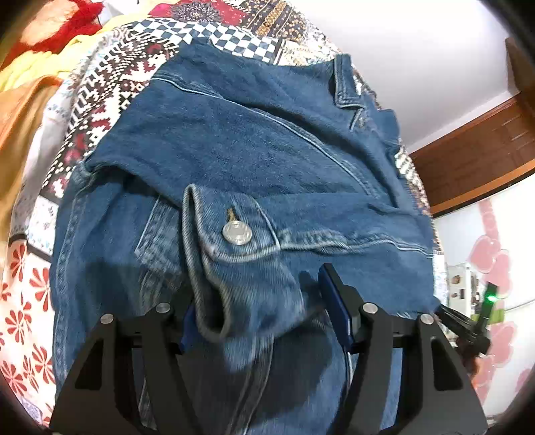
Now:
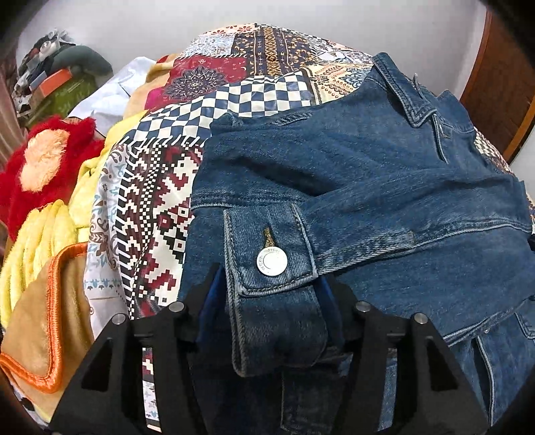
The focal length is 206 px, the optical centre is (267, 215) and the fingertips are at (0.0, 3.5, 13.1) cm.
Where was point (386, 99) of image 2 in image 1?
[327, 81]
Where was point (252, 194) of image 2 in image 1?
[194, 85]
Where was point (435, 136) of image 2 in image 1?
[352, 121]
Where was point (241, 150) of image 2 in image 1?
[204, 58]
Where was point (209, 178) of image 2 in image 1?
[172, 66]
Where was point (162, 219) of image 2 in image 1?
[125, 83]
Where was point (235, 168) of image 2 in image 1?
[193, 67]
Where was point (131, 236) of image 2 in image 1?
[96, 88]
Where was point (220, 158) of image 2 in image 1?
[187, 58]
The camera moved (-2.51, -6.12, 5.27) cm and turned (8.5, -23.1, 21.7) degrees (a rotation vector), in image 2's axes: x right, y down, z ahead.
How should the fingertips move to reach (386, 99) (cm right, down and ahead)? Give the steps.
In image 1: (327, 81)
Lens distortion: too large to triangulate
Depth ~ 16.9 cm
Right of the camera ~ 12.9 cm
Down from the camera ~ -12.6 cm
Offset = (right, down, depth) - fingertips = (12.9, -12.6, 16.9) - (0.0, 3.5, 13.1) = (12.9, -16.1, 3.8) cm
Would the fingertips close on that exact spot? no
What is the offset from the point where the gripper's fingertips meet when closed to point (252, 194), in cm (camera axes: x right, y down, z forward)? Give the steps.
In image 1: (194, 85)
Lens distortion: too large to triangulate
Depth ~ 14.0 cm
Right of the camera = (x - centre x) * depth / focal length = (252 - 267) * 14.0 / 206 = -1.0 cm
Down from the camera = (y - centre y) * depth / focal length = (194 - 215) * 14.0 / 206 = -1.4 cm
Offset = (right, down, depth) - fingertips = (-1.0, -1.4, 14.0) - (0.0, 3.5, 13.1) = (-1.0, -4.9, 0.9) cm
Would the fingertips close on that exact spot? no
